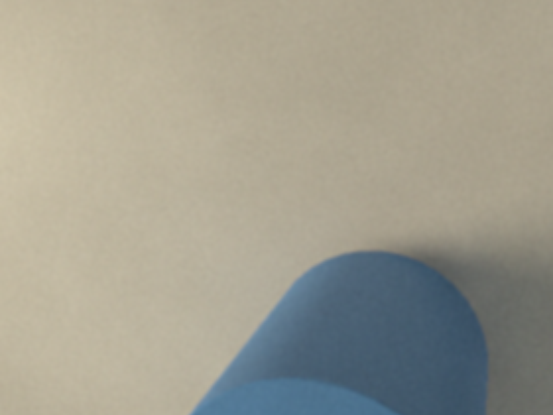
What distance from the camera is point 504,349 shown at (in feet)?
0.615

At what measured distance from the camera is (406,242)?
7.41 inches

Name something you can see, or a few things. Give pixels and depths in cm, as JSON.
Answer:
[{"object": "cylinder", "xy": [327, 404], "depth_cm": 12.5}]

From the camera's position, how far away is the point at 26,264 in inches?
8.54

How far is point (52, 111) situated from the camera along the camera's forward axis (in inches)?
8.07
